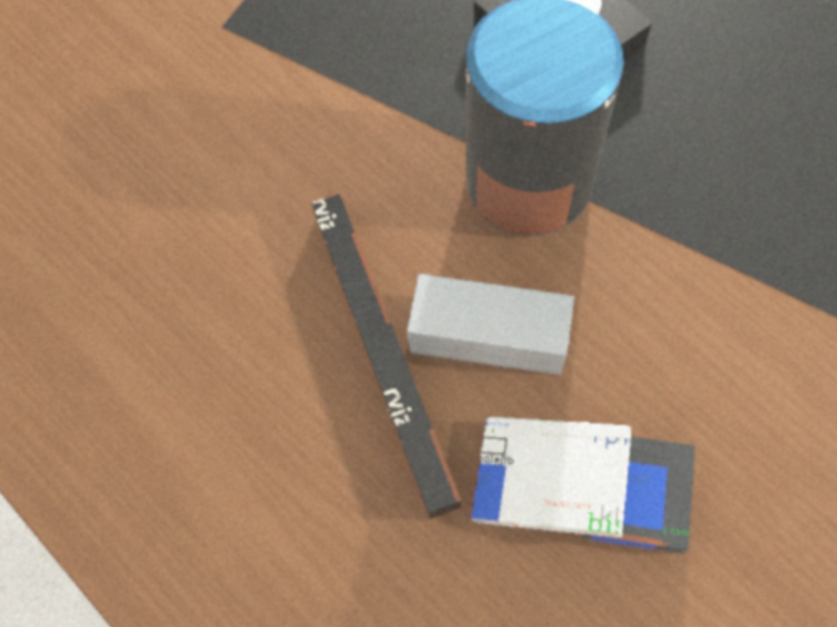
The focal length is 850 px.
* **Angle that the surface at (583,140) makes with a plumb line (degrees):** 0
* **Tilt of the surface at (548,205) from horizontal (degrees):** 90
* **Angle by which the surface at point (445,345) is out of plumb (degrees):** 1
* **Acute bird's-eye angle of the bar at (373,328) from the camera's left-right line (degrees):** 70
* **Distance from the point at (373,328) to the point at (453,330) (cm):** 4
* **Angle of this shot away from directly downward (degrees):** 25
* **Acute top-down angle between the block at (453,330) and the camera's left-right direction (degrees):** 10
